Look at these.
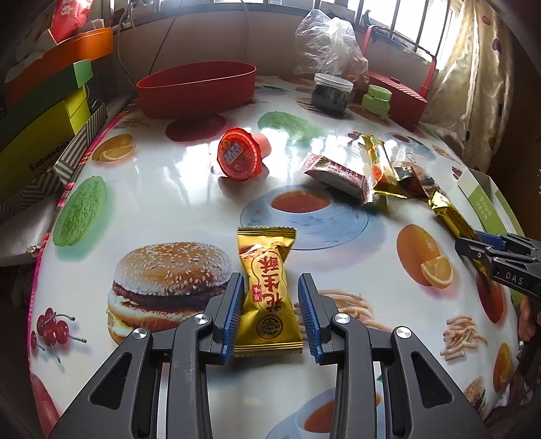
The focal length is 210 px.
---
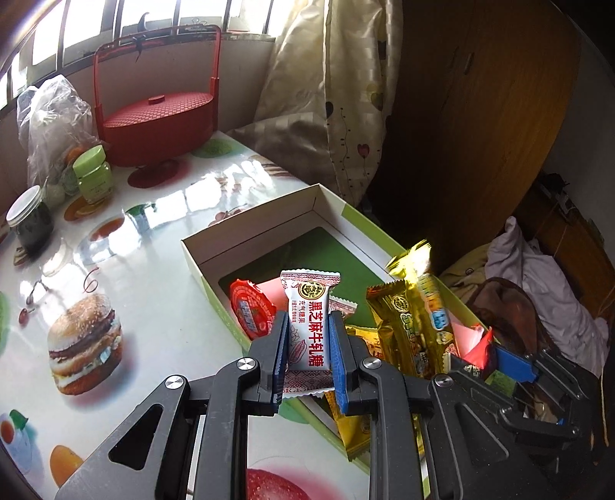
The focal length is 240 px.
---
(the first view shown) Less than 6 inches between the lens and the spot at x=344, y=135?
No.
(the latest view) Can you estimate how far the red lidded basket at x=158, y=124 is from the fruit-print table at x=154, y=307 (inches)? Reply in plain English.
Roughly 10.5 inches in a straight line.
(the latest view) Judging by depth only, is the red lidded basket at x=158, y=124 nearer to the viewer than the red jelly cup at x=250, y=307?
No.
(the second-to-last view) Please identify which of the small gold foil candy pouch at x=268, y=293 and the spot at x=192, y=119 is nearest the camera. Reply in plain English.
Looks like the small gold foil candy pouch at x=268, y=293.
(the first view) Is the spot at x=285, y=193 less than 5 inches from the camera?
No.
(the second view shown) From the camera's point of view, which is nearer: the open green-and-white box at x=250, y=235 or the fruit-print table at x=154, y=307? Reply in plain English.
Going with the fruit-print table.
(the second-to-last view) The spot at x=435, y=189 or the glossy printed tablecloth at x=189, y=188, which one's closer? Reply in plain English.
The glossy printed tablecloth at x=189, y=188 is nearer the lens.
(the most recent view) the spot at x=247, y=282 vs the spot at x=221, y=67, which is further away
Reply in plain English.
Farther: the spot at x=221, y=67
